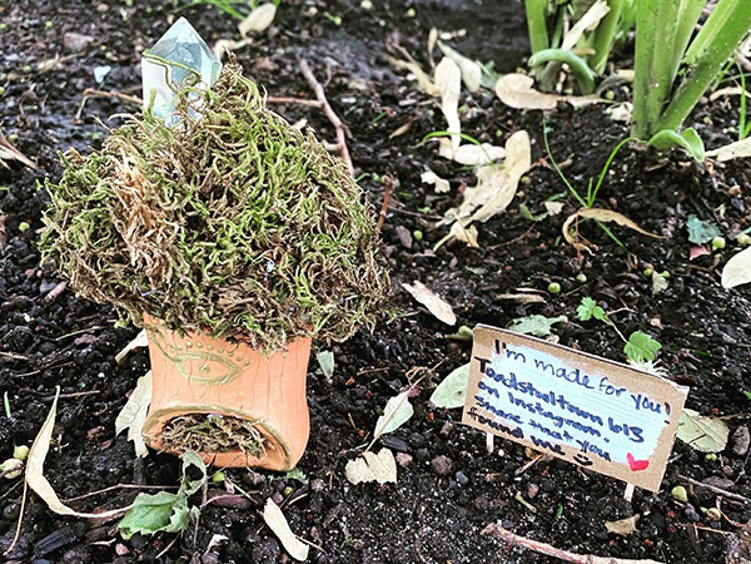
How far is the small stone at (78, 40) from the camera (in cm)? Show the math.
Edges: (64, 35), (92, 41)
Actual size ≈ 1.9 cm
Size in pixels = sqrt((92 - 64)^2 + (41 - 35)^2) = 29 px
Focal length ≈ 660 px
Distance = focal length * actual size / size in pixels = 660 * 1.9 / 29 = 43.2 cm
